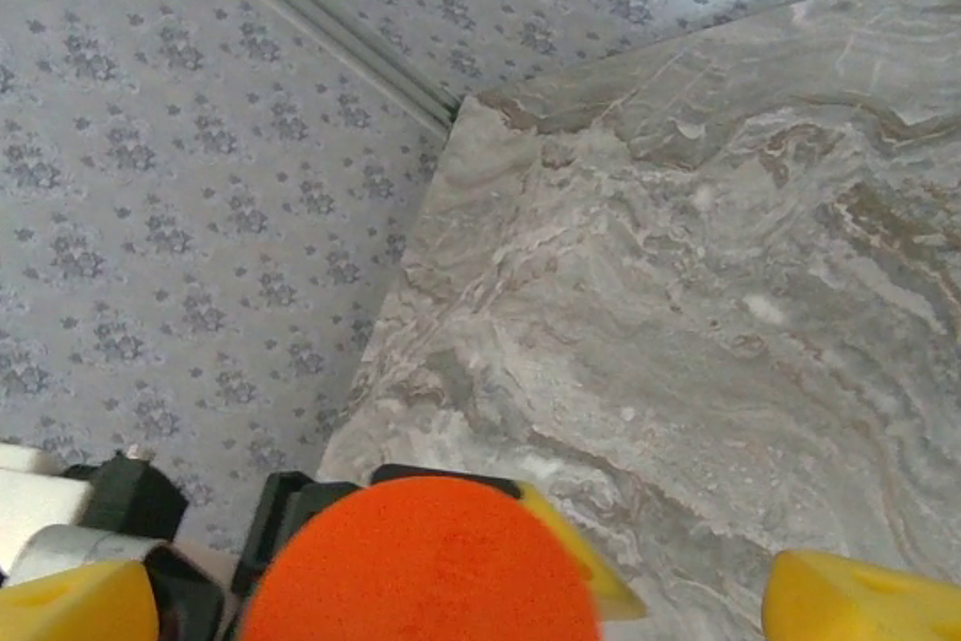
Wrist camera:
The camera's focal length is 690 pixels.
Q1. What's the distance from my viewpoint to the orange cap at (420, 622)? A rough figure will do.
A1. 9 centimetres.

